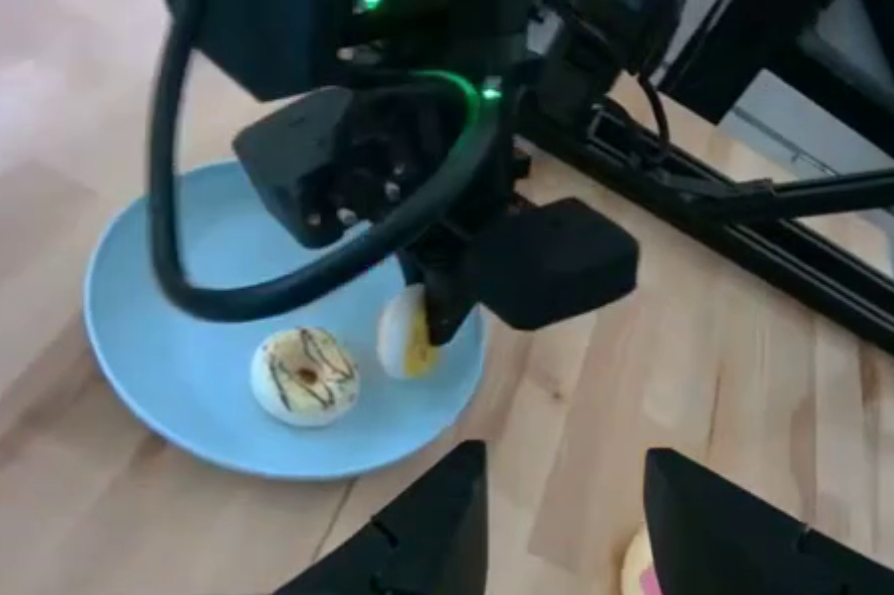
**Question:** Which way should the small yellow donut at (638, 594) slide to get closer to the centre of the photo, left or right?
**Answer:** left

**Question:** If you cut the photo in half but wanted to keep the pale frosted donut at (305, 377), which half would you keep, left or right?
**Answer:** left

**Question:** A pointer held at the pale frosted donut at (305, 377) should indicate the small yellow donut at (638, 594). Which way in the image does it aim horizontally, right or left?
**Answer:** right

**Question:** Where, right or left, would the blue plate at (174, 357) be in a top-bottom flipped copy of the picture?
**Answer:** left

